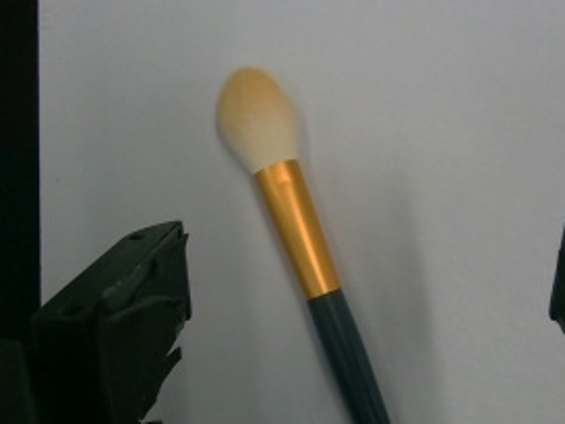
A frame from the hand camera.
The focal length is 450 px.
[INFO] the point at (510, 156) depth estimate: 158 millimeters
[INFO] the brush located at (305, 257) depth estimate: 149 millimeters
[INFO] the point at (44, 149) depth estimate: 171 millimeters
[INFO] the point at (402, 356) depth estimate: 150 millimeters
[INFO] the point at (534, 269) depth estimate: 151 millimeters
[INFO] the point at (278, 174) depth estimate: 155 millimeters
